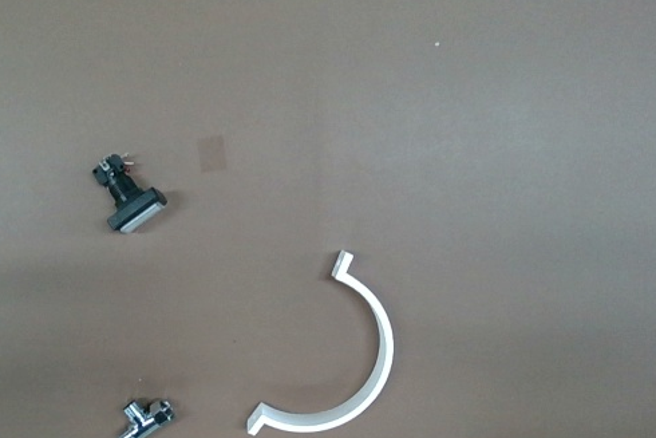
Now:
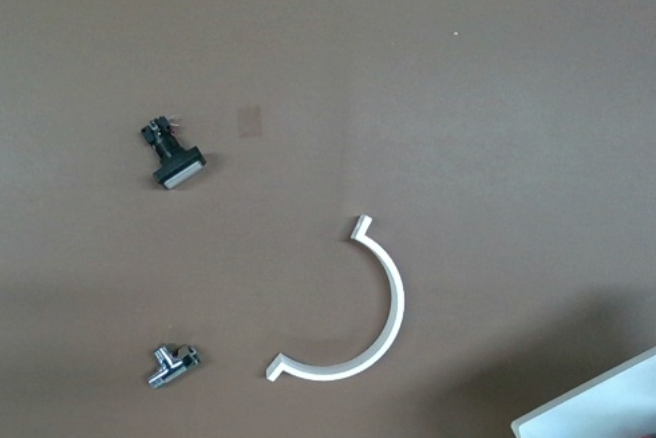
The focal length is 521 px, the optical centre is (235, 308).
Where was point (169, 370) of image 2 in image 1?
[140, 428]
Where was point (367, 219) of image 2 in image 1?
[348, 255]
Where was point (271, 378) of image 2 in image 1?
[251, 432]
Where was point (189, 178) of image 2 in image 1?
[148, 221]
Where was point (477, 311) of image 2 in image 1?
[474, 348]
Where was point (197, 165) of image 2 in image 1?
[156, 207]
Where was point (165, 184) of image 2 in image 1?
[121, 230]
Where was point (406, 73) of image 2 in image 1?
[383, 91]
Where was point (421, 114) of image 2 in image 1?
[402, 136]
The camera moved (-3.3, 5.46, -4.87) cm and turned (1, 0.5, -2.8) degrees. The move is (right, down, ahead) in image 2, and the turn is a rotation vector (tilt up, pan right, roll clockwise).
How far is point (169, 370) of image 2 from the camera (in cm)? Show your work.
Same point in image 1: (140, 428)
Lens distortion: small
Without the rotation = (140, 428) rotated by (-1, -0.5, 2.8) degrees = (129, 433)
Shift in y = 433 - 370 = 63 px
Pixels from centre = 433 - 308 = 125 px
Depth = (focal length * move down - pixels from centre * move ahead) / shift = (521 * 5.46 - 125 * (-4.87)) / 63 = (2844.66 - (-608.75)) / 63 = 3453.41 / 63 = 54.8 cm
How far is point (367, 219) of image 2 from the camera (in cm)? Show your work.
Same point in image 1: (348, 255)
Lens distortion: small
Without the rotation = (348, 255) rotated by (-1, -0.5, 2.8) degrees = (345, 270)
Shift in y = 270 - 219 = 51 px
Pixels from centre = 270 - 308 = -38 px
Depth = (focal length * move down - pixels from centre * move ahead) / shift = (521 * 5.46 - (-38) * (-4.87)) / 51 = (2844.66 - 185.06) / 51 = 2659.6 / 51 = 52.1 cm
